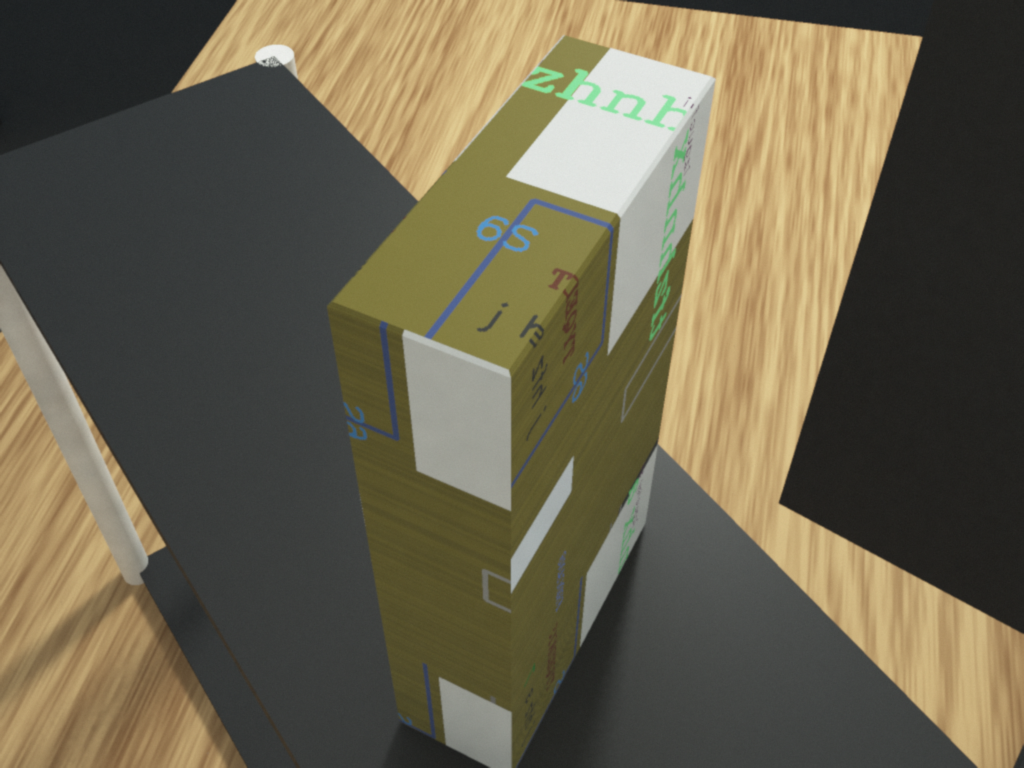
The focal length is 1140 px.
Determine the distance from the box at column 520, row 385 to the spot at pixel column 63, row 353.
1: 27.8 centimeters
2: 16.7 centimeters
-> 1: 27.8 centimeters
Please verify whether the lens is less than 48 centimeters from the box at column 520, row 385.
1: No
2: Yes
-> 2: Yes
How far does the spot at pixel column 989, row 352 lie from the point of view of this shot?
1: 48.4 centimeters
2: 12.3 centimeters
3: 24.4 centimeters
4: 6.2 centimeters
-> 1: 48.4 centimeters
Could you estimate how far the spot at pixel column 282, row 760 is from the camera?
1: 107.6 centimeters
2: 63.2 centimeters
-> 2: 63.2 centimeters
